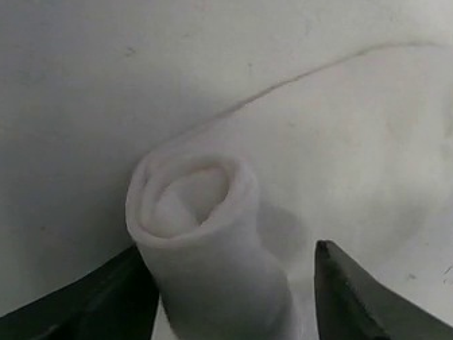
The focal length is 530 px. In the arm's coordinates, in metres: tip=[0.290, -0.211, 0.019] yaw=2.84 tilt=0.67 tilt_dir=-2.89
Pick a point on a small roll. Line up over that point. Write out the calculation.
Small roll: at (209, 251)
Going straight down, the gripper lands at: (233, 249)
Error right in the image ≈ -0.016 m
Error up in the image ≈ 0.017 m
Image right, in the arm's axes = (cos(yaw), sin(yaw)) = (cos(2.84), sin(2.84)) = (-0.955, 0.297)
Image up, in the arm's axes = (-sin(yaw), cos(yaw)) = (-0.297, -0.955)
Move = error right × image right + error up × image up = -0.016 × (-0.955, 0.297) + 0.017 × (-0.297, -0.955) = (0.010, -0.021) m
Target = tip + move = (0.290, -0.211) + (0.010, -0.021) = (0.300, -0.232) m
Distance to move = √(0.010² + (-0.021)²) = 0.023 m
Already lined up (within 0.02 m)? 0.023 ≥ 0.02, so no
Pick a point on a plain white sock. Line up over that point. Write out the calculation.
Plain white sock: at (364, 143)
Going straight down, the gripper lands at: (233, 249)
Error right in the image ≈ 0.054 m
Error up in the image ≈ 0.017 m
Image right, in the arm's axes = (cos(yaw), sin(yaw)) = (cos(2.84), sin(2.84)) = (-0.955, 0.297)
Image up, in the arm's axes = (-sin(yaw), cos(yaw)) = (-0.297, -0.955)
Move = error right × image right + error up × image up = 0.054 × (-0.955, 0.297) + 0.017 × (-0.297, -0.955) = (-0.057, 0.000) m
Target = tip + move = (0.290, -0.211) + (-0.057, 0.000) = (0.233, -0.211) m
Distance to move = √((-0.057)² + 0.000²) = 0.057 m
Already lined up (within 0.02 m)? 0.057 ≥ 0.02, so no
